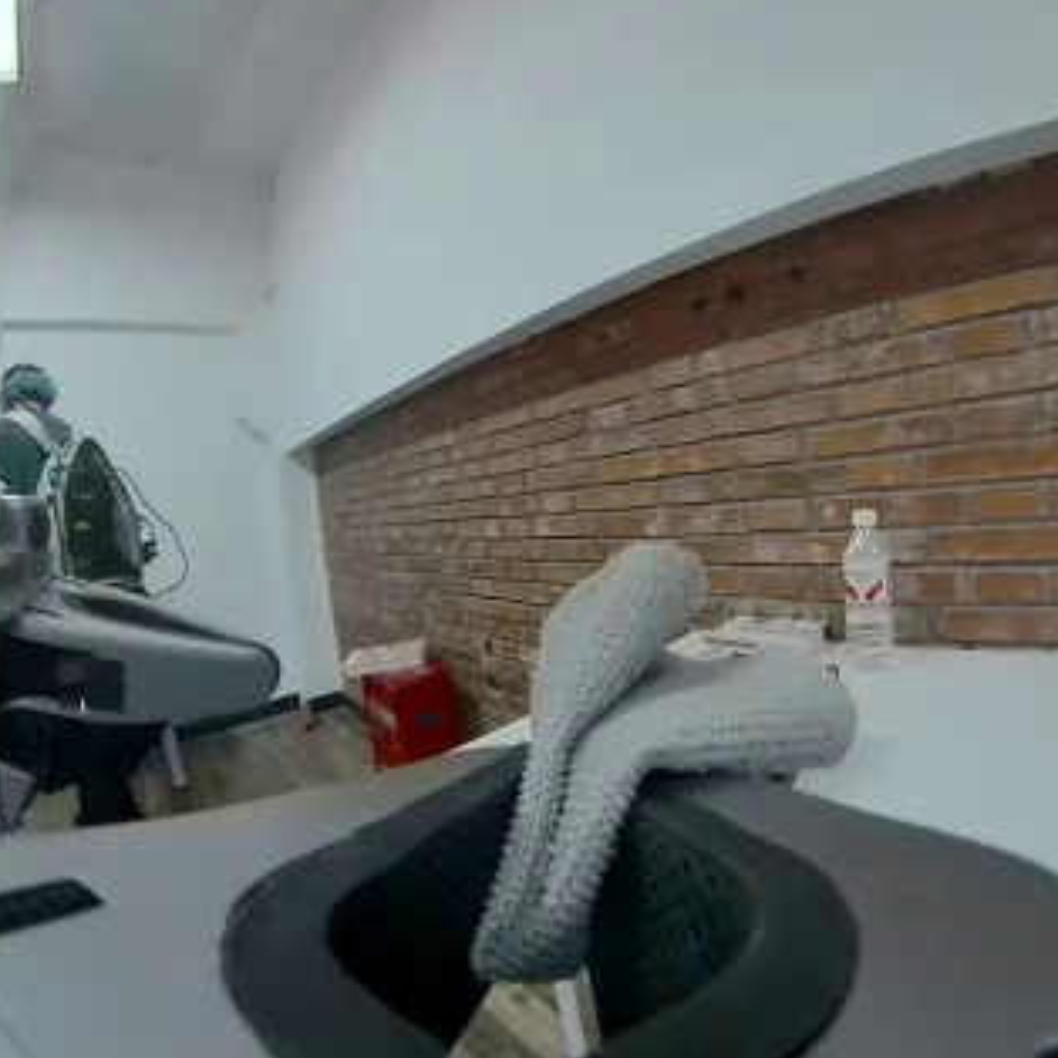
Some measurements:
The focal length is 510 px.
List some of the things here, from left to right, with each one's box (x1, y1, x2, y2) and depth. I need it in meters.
red box: [364, 660, 458, 768], 1.492 m
clear plastic water bottle: [842, 509, 893, 671], 0.624 m

